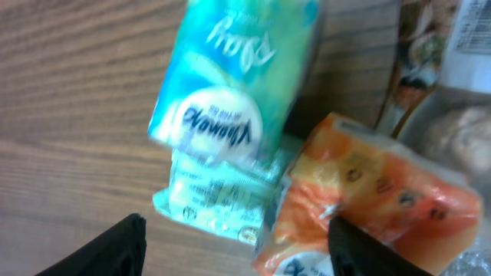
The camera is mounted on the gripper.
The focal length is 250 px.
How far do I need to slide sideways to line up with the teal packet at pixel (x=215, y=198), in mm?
Just about 15 mm left.
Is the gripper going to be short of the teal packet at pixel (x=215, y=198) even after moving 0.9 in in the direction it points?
yes
